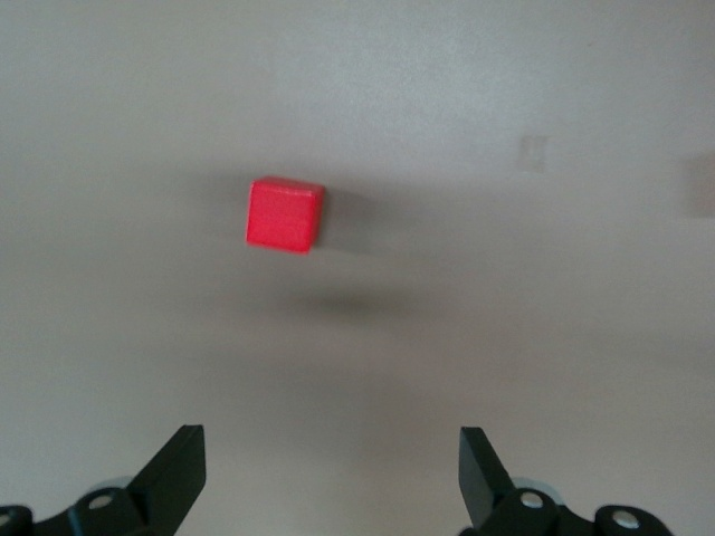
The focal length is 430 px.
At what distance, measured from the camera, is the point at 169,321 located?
41.4 cm

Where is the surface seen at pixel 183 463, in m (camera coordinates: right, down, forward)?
(-0.054, 0.059, 0.132)

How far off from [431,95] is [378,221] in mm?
110

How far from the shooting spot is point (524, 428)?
436 mm

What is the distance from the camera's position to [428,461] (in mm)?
454

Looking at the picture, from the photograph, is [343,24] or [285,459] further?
[285,459]

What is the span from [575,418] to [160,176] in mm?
453

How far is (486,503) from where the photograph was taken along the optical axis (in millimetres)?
118

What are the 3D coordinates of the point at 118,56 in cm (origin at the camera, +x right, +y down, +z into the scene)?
(-19.2, -17.2, 34.0)

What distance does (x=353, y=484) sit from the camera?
18.44 inches

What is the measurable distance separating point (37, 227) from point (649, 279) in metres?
0.552

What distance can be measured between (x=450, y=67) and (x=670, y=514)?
50.9 centimetres

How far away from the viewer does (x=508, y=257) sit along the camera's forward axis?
38.0 centimetres

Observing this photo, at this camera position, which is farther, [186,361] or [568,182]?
[186,361]

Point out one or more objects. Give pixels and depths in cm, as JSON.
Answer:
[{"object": "red block", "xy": [285, 214], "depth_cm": 33.0}]

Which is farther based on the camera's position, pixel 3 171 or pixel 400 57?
pixel 3 171

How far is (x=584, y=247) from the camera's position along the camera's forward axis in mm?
374

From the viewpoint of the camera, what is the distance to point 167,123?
35.6cm
